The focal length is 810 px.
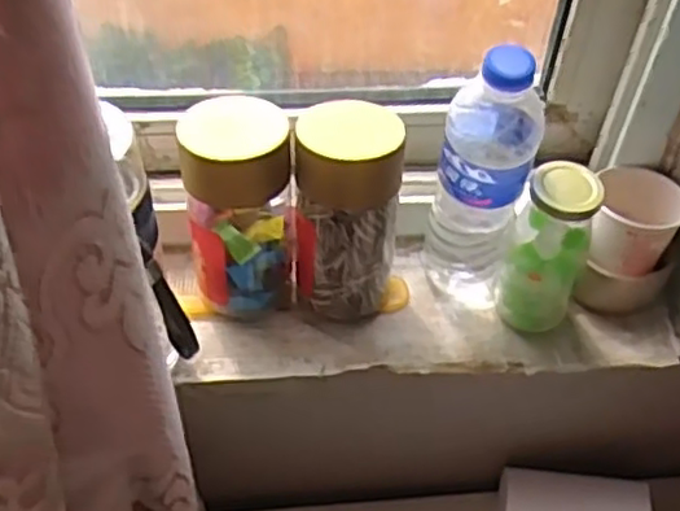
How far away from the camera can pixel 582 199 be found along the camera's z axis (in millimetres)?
522

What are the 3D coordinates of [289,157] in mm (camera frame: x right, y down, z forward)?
(-34, -66, 546)

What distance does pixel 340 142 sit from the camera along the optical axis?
529 millimetres

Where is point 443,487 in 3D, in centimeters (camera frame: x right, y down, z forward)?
(9.1, 20.2, 70.3)

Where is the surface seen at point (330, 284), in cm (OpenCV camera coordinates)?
(-0.7, 2.1, 59.1)

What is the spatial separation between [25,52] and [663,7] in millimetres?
428

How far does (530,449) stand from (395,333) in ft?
0.592

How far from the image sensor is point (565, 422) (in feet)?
2.193

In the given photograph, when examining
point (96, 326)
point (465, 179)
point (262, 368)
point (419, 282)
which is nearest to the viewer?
point (96, 326)

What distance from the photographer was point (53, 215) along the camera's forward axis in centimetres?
30.8

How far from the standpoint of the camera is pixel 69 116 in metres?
0.296

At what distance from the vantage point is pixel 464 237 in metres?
0.576

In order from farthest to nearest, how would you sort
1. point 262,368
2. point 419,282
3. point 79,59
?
point 419,282
point 262,368
point 79,59

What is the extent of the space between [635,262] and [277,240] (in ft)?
0.877

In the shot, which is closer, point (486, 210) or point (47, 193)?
point (47, 193)

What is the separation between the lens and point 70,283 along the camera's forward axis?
333 millimetres

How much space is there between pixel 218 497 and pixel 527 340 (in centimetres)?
27.5

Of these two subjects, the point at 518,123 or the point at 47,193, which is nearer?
the point at 47,193

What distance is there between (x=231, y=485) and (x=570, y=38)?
0.437 m

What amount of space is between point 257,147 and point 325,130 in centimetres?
4.7

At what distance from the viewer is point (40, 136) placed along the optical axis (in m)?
0.289

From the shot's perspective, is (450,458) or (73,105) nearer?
(73,105)

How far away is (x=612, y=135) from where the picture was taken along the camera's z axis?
0.627 meters
